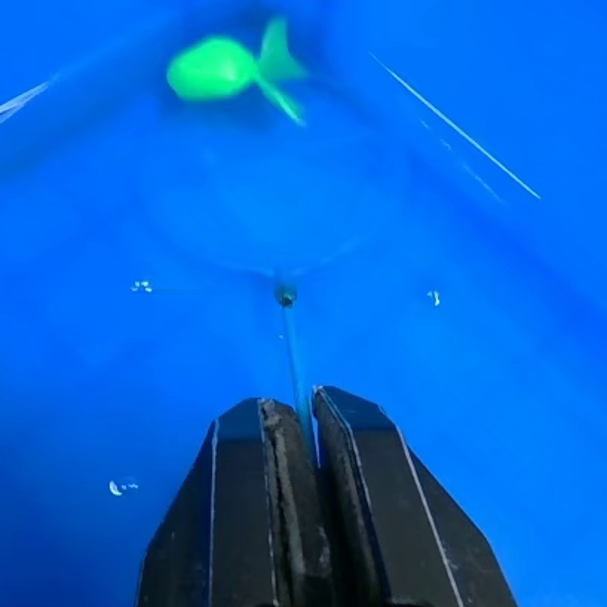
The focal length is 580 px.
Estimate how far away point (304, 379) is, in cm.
13.5
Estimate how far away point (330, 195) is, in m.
0.165
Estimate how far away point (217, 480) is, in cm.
6.9
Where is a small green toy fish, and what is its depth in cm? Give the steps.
Position in the image: (217, 67)
Opposite edges: (188, 49), (305, 75)
Apparent span = √((305 − 188)² + (75 − 49)²) = 120 px
True span ≈ 3.6 cm
Distance = focal length × true span ÷ apparent span = 580 × 3.6 ÷ 120 = 17.4 cm
